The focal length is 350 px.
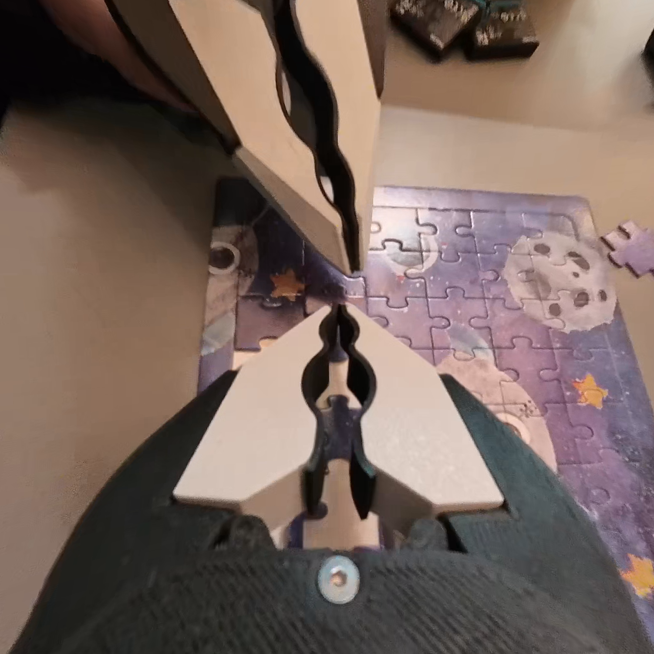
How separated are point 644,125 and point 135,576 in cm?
35.4

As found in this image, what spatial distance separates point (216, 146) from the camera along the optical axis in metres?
0.202

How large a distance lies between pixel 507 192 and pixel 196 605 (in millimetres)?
233

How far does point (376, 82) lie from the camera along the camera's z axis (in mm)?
132

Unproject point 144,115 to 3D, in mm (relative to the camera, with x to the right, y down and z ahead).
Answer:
(-102, -119, 207)

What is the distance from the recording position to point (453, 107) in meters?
0.227

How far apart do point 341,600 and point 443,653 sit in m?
0.015

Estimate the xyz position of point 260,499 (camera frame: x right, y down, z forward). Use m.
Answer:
(-0.012, 0.032, 0.064)

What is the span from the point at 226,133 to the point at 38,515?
15.4 centimetres

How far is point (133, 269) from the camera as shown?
172 millimetres

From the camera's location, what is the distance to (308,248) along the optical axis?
182mm

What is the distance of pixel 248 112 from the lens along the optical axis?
118mm

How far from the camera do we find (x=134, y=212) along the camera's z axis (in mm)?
183

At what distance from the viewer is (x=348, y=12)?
123 mm

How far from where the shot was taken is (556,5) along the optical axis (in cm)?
27.6

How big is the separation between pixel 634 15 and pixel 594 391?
326 mm

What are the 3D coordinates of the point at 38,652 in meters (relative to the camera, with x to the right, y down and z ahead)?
(-0.038, 0.043, 0.046)
